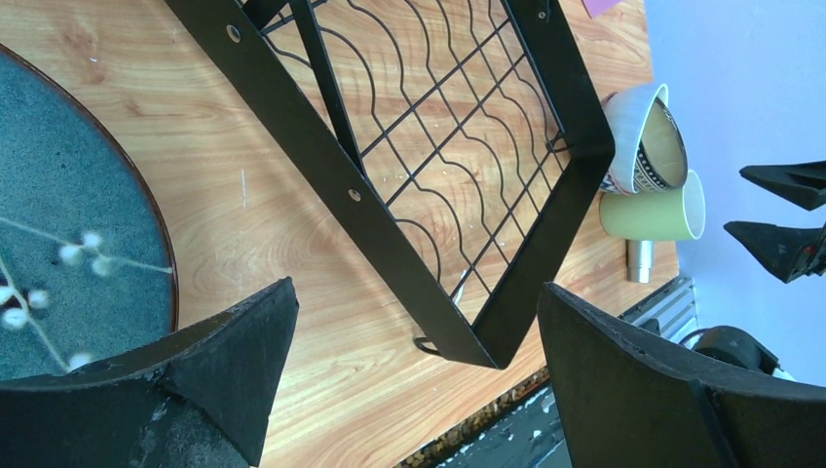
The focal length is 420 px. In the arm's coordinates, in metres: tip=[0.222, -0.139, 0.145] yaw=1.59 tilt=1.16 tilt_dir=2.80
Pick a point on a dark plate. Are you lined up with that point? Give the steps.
Dark plate: pixel (76, 197)
Spot straight below the gripper: (269, 289)
Gap right in the image ≈ -0.096 m
Gap up in the image ≈ 0.032 m
Image right, in the arm's axes = (cos(yaw), sin(yaw)) = (cos(1.59), sin(1.59)) = (-0.019, 1.000)
Image up, in the arm's axes = (-sin(yaw), cos(yaw)) = (-1.000, -0.019)
Move = gap right * image right + gap up * image up = -0.096 * (-0.019, 1.000) + 0.032 * (-1.000, -0.019) = (-0.030, -0.097) m
Target = tip + move = (0.222, -0.139) + (-0.030, -0.097) = (0.192, -0.236) m
Distance to move = sqrt((-0.030)^2 + (-0.097)^2) = 0.102 m
Lined up (within 0.02 m)? 0.102 >= 0.02, so no
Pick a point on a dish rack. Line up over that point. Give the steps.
Dish rack: pixel (423, 99)
Spot straight below the gripper: (269, 289)
Gap right in the image ≈ 0.111 m
Gap up in the image ≈ 0.155 m
Image right, in the arm's axes = (cos(yaw), sin(yaw)) = (cos(1.59), sin(1.59)) = (-0.019, 1.000)
Image up, in the arm's axes = (-sin(yaw), cos(yaw)) = (-1.000, -0.019)
Move = gap right * image right + gap up * image up = 0.111 * (-0.019, 1.000) + 0.155 * (-1.000, -0.019) = (-0.157, 0.108) m
Target = tip + move = (0.222, -0.139) + (-0.157, 0.108) = (0.065, -0.031) m
Distance to move = sqrt((-0.157)^2 + 0.108^2) = 0.191 m
Already lined up (within 0.02 m)? 0.191 >= 0.02, so no
